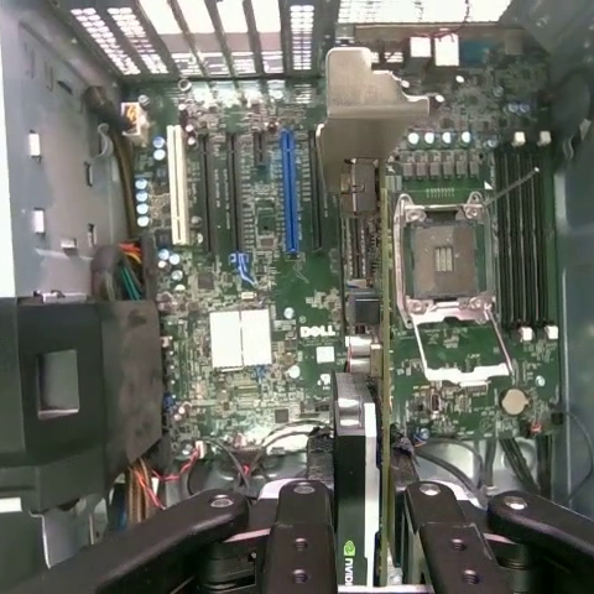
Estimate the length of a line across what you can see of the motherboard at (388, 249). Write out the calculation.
Real size ≈ 30.4 cm
Opposite edges: (156, 265), (554, 239)
Size in pixels = √((554 − 156)² + (265 − 239)²) = 399 px
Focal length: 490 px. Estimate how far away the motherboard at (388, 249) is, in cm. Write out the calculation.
Distance = focal length × real size ÷ size in pixels = 490 × 30.4 ÷ 399 = 37.3 cm
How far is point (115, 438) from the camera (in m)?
0.267
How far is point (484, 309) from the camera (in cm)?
37.4
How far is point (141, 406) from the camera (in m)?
0.306
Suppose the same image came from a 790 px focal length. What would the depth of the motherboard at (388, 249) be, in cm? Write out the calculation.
Distance = focal length × real size ÷ size in pixels = 790 × 30.4 ÷ 399 = 60.2 cm
